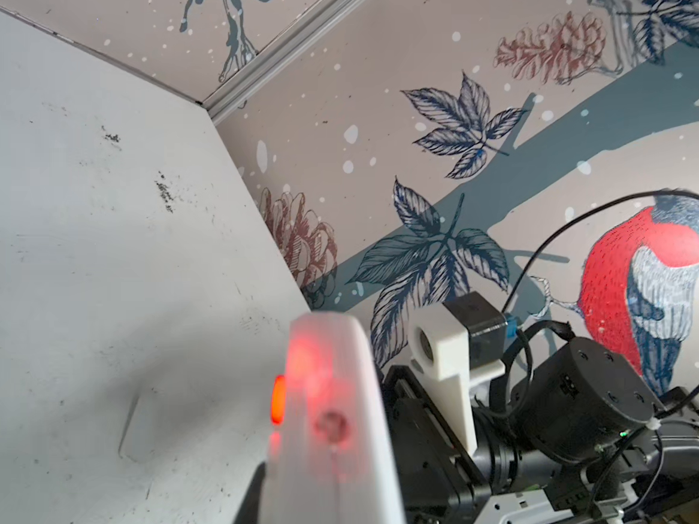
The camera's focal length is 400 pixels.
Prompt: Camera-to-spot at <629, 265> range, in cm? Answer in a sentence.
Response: I'd say 72.2 cm.

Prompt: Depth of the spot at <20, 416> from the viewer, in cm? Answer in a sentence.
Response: I'd say 25.8 cm.

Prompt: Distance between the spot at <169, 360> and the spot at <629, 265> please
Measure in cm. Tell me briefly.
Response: Roughly 72.9 cm.

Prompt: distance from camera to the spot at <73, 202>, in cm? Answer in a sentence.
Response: The camera is 38.5 cm from the spot at <73, 202>.

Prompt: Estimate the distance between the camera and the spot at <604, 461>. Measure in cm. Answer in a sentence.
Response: The camera is 32.7 cm from the spot at <604, 461>.

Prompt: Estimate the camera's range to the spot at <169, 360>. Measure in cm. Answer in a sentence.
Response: I'd say 40.4 cm.

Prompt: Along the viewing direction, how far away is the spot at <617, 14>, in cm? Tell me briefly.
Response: Roughly 69.1 cm from the viewpoint.

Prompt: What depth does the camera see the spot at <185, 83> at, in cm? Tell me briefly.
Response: 77.4 cm, roughly.

